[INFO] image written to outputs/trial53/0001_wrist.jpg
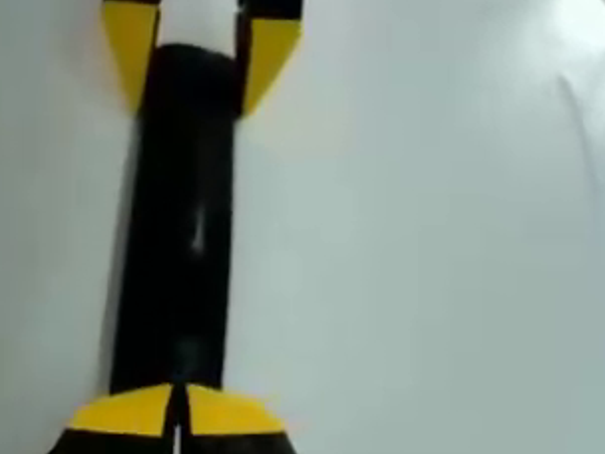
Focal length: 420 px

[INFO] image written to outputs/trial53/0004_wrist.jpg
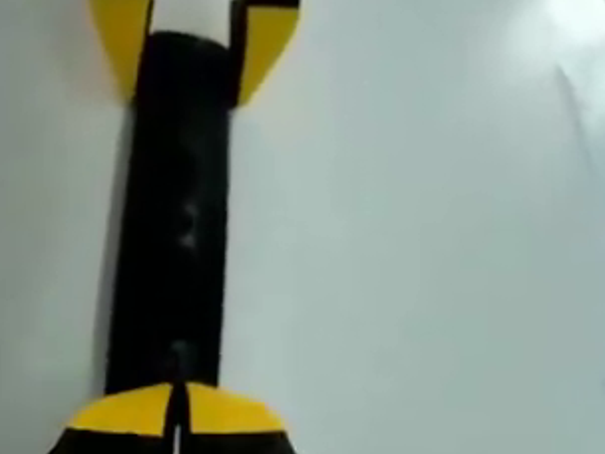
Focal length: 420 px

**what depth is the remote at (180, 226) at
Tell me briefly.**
Roughly 13.7 cm.

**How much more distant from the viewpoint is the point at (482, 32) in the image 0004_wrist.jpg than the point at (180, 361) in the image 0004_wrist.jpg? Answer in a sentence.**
My estimate is 17.5 cm.

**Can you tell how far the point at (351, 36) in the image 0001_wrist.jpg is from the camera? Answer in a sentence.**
It's roughly 23.5 cm from the lens.

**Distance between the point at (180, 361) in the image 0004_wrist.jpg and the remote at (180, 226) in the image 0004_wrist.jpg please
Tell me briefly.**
Somewhere around 4.5 cm.

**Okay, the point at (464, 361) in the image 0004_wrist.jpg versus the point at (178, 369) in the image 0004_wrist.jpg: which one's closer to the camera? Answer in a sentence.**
The point at (178, 369) in the image 0004_wrist.jpg is the nearer one.

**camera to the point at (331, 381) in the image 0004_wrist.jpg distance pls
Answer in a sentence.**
I'd say 16.6 cm.

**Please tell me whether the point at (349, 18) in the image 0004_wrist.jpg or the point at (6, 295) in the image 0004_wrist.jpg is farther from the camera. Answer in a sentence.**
My answer is the point at (349, 18) in the image 0004_wrist.jpg.

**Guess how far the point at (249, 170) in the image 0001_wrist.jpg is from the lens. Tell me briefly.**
17.8 cm from the camera.

